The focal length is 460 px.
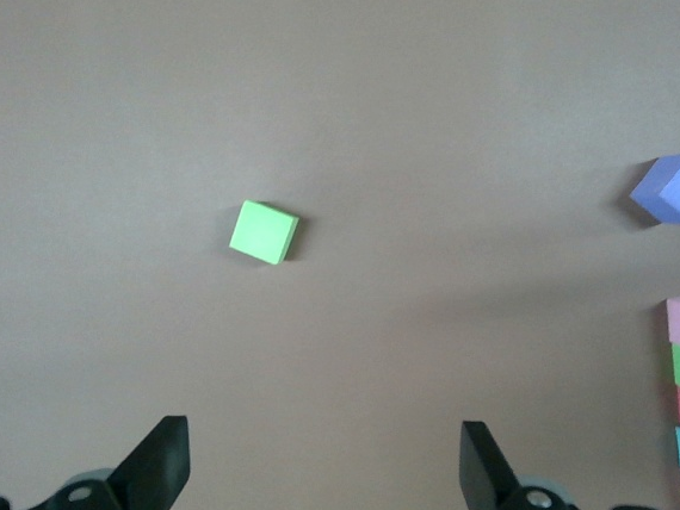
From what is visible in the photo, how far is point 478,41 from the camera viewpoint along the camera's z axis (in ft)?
1.888

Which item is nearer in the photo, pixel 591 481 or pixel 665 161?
pixel 665 161

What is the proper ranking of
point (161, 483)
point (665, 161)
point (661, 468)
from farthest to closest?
1. point (661, 468)
2. point (665, 161)
3. point (161, 483)

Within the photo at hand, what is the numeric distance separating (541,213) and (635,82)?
0.653 feet

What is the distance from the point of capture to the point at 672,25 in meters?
0.565

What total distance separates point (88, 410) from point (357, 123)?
535 millimetres

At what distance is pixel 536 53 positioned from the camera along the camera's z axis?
57.4 centimetres

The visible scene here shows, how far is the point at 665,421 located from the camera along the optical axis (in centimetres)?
61.4

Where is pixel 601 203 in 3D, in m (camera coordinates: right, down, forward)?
(0.340, -0.067, 0.589)

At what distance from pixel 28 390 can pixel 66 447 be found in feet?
0.314

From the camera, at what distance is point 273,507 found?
0.645m

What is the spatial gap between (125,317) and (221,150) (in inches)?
10.17

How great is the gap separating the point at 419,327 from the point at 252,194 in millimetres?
280

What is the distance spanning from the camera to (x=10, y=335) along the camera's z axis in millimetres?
634

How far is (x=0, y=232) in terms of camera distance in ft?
2.035

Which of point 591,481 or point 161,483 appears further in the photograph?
point 591,481

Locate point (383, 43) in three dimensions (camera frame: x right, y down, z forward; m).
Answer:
(0.054, -0.263, 0.580)

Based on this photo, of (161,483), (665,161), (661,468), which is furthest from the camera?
(661,468)

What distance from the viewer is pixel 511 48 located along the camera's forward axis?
1.886 ft

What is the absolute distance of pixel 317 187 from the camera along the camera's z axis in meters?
0.600

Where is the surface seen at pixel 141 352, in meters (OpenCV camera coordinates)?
(-0.269, 0.132, 0.630)

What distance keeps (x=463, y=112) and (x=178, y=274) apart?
1.395 ft

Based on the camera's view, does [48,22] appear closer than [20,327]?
Yes
